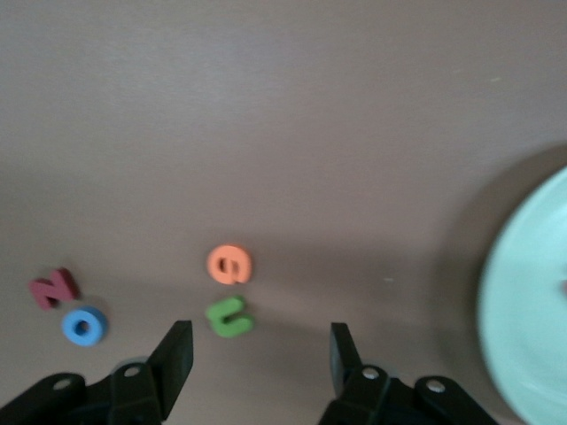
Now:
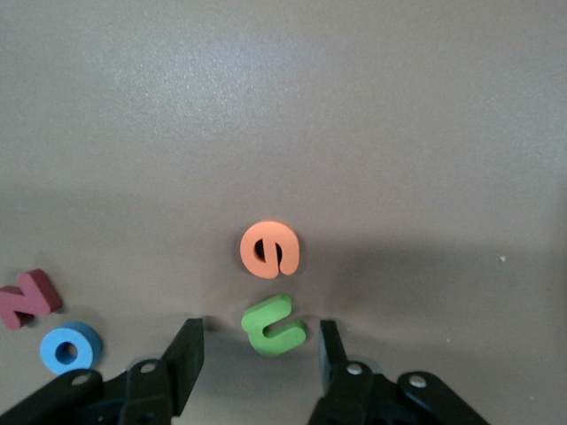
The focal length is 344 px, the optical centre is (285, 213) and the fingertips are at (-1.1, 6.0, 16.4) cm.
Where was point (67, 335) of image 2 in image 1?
[83, 315]
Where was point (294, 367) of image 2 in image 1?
[243, 345]
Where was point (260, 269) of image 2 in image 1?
[222, 278]
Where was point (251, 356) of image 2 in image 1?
[212, 336]
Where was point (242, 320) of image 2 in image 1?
[208, 312]
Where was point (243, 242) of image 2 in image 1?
[211, 258]
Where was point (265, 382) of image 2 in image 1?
[222, 355]
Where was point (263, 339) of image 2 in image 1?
[223, 325]
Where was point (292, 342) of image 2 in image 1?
[243, 328]
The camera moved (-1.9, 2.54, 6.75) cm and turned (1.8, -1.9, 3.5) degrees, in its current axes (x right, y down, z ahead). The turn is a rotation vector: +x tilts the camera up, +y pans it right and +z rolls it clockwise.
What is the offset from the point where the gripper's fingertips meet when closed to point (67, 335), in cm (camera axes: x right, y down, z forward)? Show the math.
Same point in image 1: (83, 315)
Lens distortion: small
Without the rotation = (83, 315) rotated by (-1.8, 1.9, -3.5) degrees = (103, 337)
Parallax in x = 103 - 67 = 36 px
Pixels from centre = 103 - 285 = -182 px
Depth = (focal length * move right - pixels from centre * move ahead) / parallax = (344 * (-1.9) - (-182) * 6.75) / 36 = (-653.6 - (-1228.5)) / 36 = 574.9 / 36 = 16.0 cm
Right of the camera ≈ -10.3 cm
Down from the camera ≈ 5.7 cm
From the fingertips = (right, down, depth) - fingertips = (-10.3, 5.7, 16.0) - (-1.1, 6.0, 16.4) = (-9.2, -0.3, -0.4) cm
Between the fingers? no
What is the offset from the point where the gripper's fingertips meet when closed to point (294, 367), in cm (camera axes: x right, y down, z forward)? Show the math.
Same point in image 1: (243, 345)
Lens distortion: small
Without the rotation = (243, 345) rotated by (-1.8, 1.9, -3.5) degrees = (263, 359)
Parallax in x = 263 - 294 = -31 px
Pixels from centre = 263 - 285 = -22 px
Depth = (focal length * move right - pixels from centre * move ahead) / parallax = (344 * (-1.9) - (-22) * 6.75) / (-31) = (-653.6 - (-148.5)) / (-31) = -505.1 / (-31) = 16.3 cm
Right of the camera = (x - centre x) * depth / focal length = (294 - 285) * 16.3 / 344 = 0.4 cm
Down from the camera = (y - centre y) * depth / focal length = (367 - 213) * 16.3 / 344 = 7.3 cm
From the fingertips = (right, down, depth) - fingertips = (0.4, 7.3, 16.3) - (-1.1, 6.0, 16.4) = (1.5, 1.3, -0.1) cm
Between the fingers? maybe
